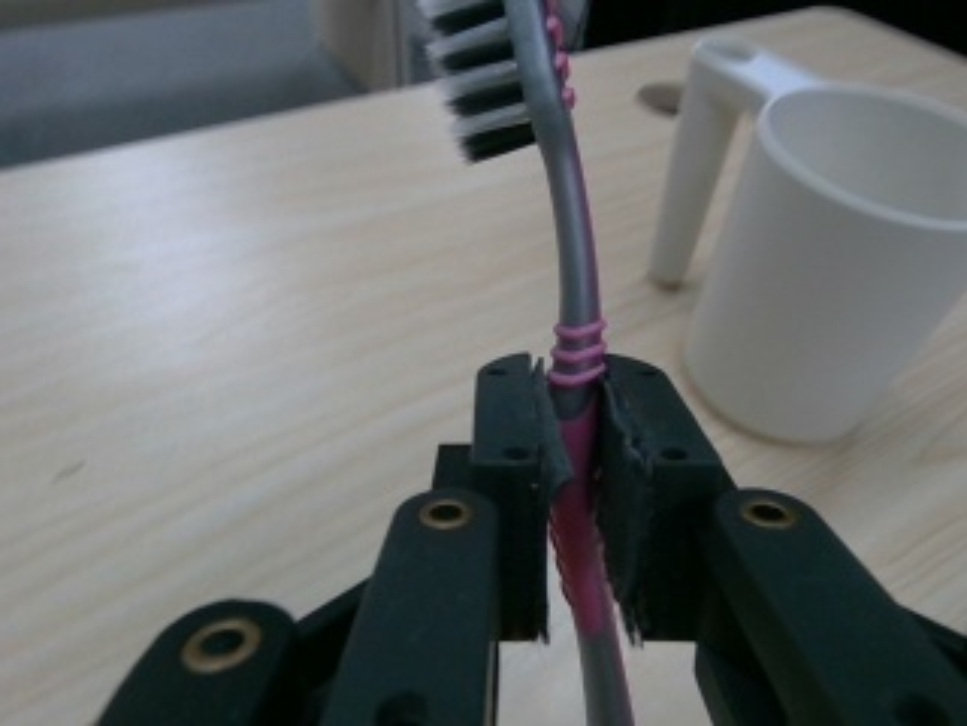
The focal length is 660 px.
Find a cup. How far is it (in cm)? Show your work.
Pixel: (889, 189)
Edge pixels: (771, 437), (879, 88)
Apparent size = sqrt((879 - 771)**2 + (437 - 88)**2) = 365 px
Physical size ~ 11.7 cm
Distance = focal length * physical size / apparent size = 660 * 11.7 / 365 = 21.2 cm
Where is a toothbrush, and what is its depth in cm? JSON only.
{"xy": [497, 52], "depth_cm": 8.9}
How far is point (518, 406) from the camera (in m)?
0.088
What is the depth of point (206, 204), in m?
0.314
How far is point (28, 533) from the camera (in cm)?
19.5
